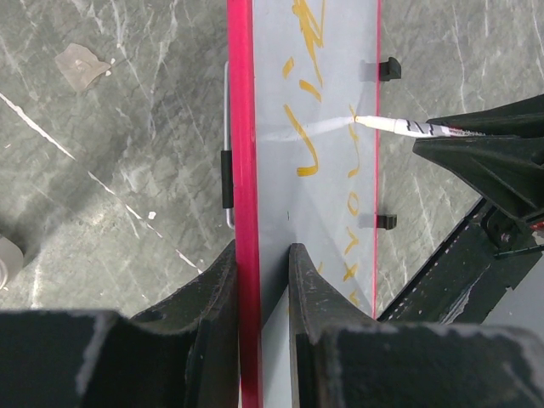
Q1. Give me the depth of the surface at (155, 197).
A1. 0.322 m.

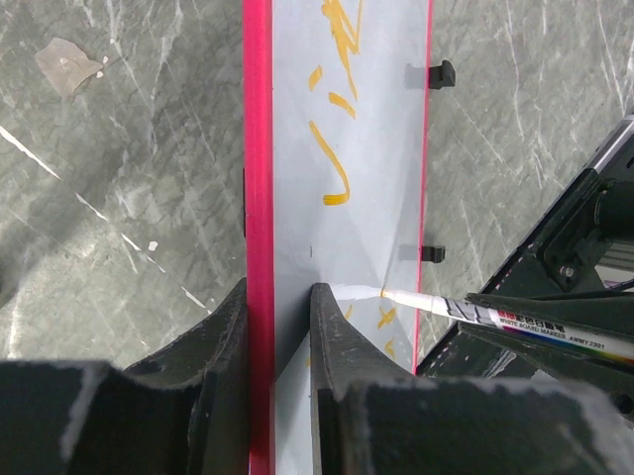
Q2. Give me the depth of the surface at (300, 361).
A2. 0.136 m.

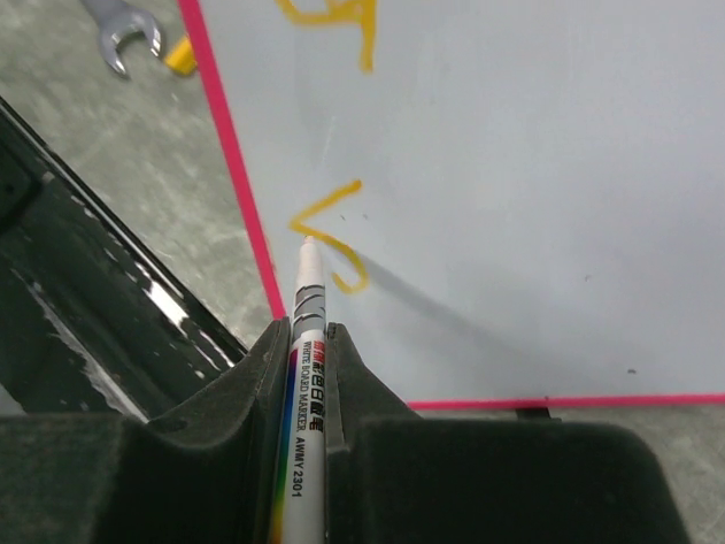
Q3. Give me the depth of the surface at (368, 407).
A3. 0.082 m.

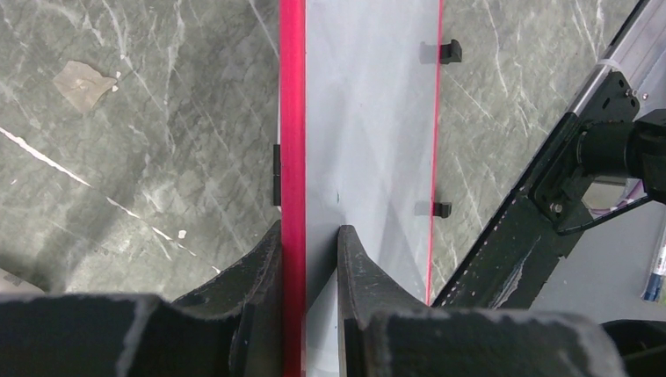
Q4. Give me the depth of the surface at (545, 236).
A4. 0.456 m.

